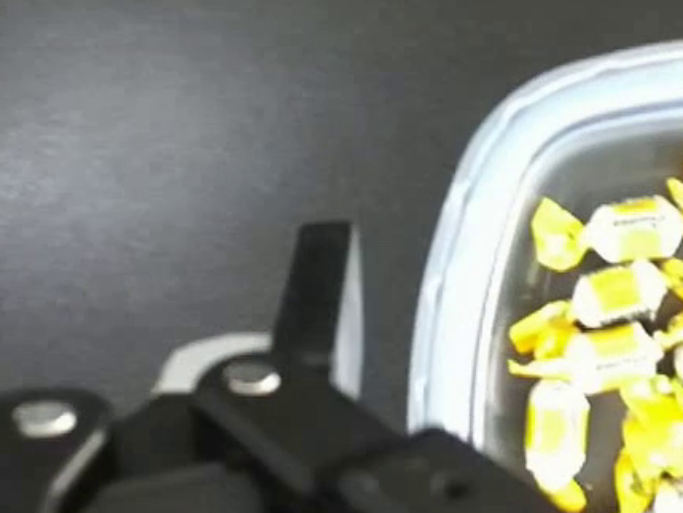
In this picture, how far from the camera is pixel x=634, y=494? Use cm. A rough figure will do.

It's roughly 34 centimetres from the lens.

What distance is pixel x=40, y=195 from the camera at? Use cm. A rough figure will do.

Roughly 35 centimetres.

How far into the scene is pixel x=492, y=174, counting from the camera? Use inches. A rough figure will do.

12 inches, roughly.

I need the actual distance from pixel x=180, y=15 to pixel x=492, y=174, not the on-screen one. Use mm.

Best guess: 109 millimetres.

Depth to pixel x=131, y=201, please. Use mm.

Roughly 349 millimetres.

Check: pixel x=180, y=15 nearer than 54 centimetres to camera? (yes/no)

Yes

